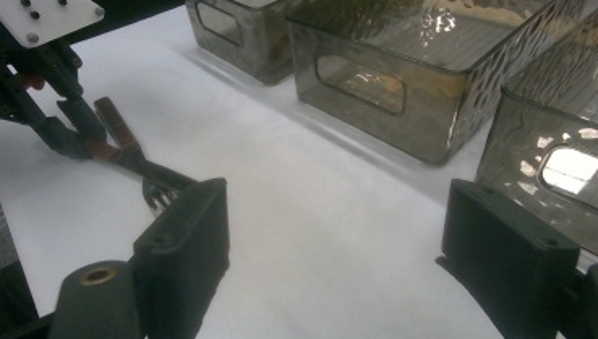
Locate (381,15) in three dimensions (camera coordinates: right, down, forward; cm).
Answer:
(8.7, -16.1, 36.9)

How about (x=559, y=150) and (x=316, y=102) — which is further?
(x=316, y=102)

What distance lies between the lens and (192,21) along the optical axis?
41.1cm

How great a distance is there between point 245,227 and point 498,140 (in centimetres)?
16.2

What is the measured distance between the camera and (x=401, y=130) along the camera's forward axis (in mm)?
254

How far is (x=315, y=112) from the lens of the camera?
31.6 cm

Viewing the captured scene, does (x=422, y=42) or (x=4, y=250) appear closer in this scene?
(x=422, y=42)

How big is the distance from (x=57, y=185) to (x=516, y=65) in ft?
1.212

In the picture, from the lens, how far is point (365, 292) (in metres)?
0.191

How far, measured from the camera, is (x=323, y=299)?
19.1 cm

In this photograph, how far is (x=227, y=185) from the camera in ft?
0.857

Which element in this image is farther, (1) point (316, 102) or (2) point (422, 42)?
(2) point (422, 42)

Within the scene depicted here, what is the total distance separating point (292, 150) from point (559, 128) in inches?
6.87

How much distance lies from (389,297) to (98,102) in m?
0.329

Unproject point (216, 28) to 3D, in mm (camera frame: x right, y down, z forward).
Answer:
(-87, -148, 373)

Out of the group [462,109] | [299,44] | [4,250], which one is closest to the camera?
[462,109]

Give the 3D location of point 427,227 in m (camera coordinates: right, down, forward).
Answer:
(0.080, 0.036, 0.217)

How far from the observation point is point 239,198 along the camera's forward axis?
251mm

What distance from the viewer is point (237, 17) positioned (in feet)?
1.069

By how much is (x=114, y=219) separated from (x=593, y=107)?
1.252 ft

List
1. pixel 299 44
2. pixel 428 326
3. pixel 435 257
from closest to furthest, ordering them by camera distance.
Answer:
pixel 428 326, pixel 435 257, pixel 299 44

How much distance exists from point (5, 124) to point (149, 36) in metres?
0.200

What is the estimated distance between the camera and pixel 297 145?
0.940 feet
